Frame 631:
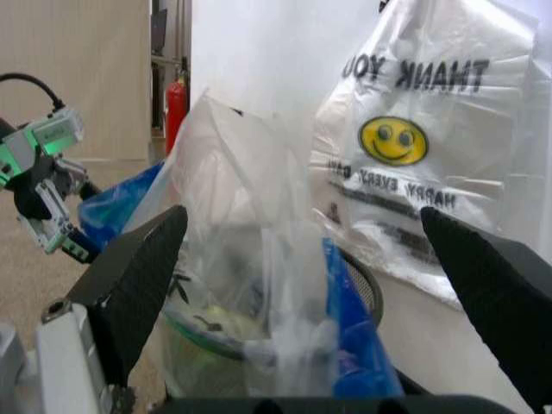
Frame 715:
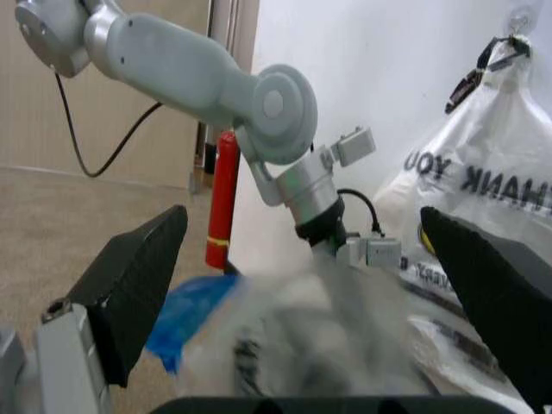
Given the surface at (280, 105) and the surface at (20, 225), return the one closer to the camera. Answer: the surface at (280, 105)
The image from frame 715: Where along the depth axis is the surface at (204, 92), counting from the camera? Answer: approximately 13.6 inches
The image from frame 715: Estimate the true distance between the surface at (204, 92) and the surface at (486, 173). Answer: approximately 17.6 inches
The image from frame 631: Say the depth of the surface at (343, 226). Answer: approximately 20.4 inches
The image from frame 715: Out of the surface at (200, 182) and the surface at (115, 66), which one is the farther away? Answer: the surface at (200, 182)
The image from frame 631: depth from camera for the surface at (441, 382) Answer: approximately 18.1 inches
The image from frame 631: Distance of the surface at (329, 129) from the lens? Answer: approximately 20.9 inches
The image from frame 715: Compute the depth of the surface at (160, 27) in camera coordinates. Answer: approximately 13.6 inches
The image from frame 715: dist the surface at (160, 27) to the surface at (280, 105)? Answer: approximately 6.5 inches
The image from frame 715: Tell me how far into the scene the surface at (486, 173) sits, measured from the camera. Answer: approximately 17.7 inches
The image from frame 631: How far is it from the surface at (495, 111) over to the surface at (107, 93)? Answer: approximately 86.7 inches
